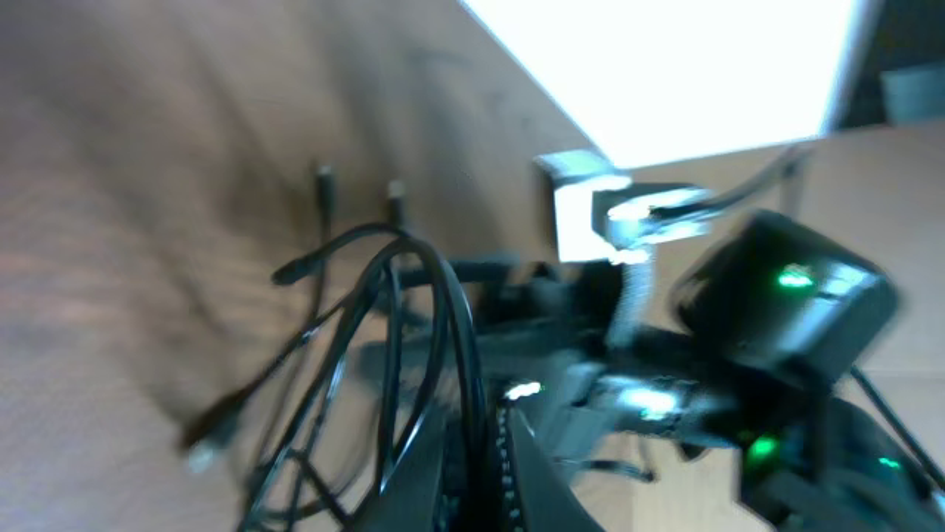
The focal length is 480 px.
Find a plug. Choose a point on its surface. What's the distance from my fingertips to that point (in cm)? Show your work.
Where the fingertips would meet: at (471, 436), depth ≈ 9.5 cm
Plug: at (211, 429), depth ≈ 24.5 cm
Forward = object depth - fingertip depth = 24.5 - 9.5 = 15.0 cm
Right of the fingertips ≈ -13.5 cm
Down from the fingertips ≈ 5.0 cm
Total distance = √(forward² + right² + down²) = √(15.0² + (-13.5)² + 5.0²) = 20.8 cm
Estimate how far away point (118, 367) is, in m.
0.211
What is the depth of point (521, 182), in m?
0.601
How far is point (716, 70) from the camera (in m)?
0.660
